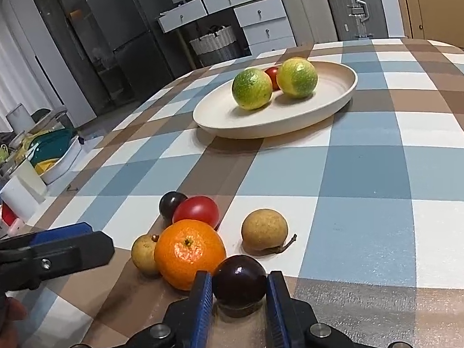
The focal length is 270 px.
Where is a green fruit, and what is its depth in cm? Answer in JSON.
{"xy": [251, 85], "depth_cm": 28.2}
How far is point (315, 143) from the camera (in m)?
0.229
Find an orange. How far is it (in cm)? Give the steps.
Location: (189, 247)
Edges: (160, 272), (215, 231)
Size in the image = √((215 - 160)² + (272 - 231)²) = 69 px
Actual size ≈ 3.8 cm
Distance from the camera = focal length × actual size / size in the image = 270 × 3.8 / 69 = 14.9 cm
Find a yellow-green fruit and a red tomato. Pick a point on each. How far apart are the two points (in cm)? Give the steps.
Yellow-green fruit: at (265, 229), depth ≈ 15.0 cm
Red tomato: at (201, 209), depth ≈ 17.6 cm
Difference across the image ≈ 4.0 cm
Depth difference = 17.6 - 15.0 = 2.6 cm
Total distance = √(difference across the image² + depth difference²) = √(4.0² + 2.6²) = 4.8 cm
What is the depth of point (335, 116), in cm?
25.1
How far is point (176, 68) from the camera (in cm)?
204.4
